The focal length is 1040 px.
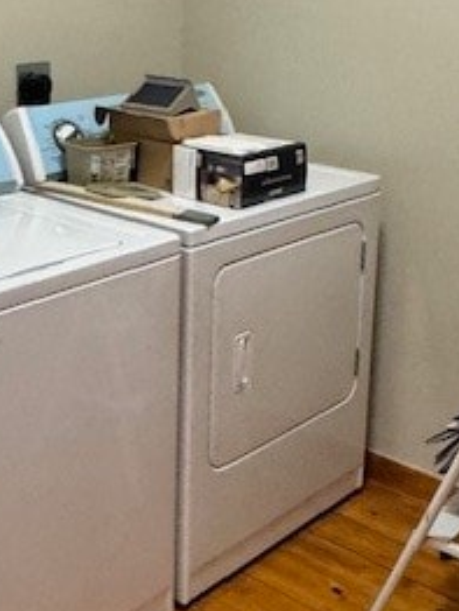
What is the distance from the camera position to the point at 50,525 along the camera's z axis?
78.0 inches

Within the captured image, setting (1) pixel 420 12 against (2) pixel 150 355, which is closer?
(2) pixel 150 355

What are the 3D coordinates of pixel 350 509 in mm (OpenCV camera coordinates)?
(321, 534, 2813)

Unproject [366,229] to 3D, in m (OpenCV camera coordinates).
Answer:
(0.35, -0.19, 2.61)

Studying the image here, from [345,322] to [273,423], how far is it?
1.11 ft

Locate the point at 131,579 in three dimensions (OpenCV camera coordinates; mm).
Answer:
(-203, 562, 2213)

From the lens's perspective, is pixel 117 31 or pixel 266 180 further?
pixel 117 31

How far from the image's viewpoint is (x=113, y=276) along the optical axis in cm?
195

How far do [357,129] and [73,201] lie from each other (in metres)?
0.84

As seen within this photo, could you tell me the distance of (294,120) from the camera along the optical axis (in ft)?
9.33

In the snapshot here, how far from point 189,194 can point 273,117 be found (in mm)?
670

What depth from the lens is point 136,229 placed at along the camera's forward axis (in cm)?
212

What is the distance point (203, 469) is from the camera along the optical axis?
2295 mm

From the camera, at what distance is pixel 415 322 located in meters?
2.76

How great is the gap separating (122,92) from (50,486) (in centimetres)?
130

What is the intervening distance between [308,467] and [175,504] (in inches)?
18.6

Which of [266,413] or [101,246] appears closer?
[101,246]

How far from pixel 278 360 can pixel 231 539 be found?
425 millimetres

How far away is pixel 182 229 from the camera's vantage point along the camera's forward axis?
2.10 m

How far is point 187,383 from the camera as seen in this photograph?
2.18 m

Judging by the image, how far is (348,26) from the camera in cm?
266
